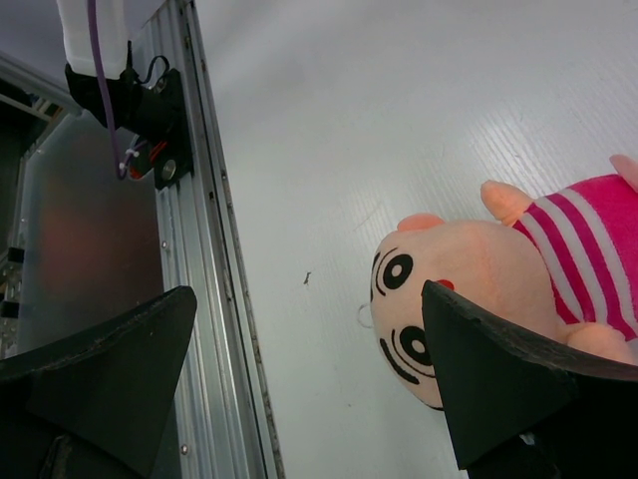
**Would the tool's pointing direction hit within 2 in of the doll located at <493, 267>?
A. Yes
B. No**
B

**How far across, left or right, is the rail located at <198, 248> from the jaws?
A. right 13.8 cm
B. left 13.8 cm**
B

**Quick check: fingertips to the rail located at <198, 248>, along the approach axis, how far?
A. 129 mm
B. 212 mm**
B

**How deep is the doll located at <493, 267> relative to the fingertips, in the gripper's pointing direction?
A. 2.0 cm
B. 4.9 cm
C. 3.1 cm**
C

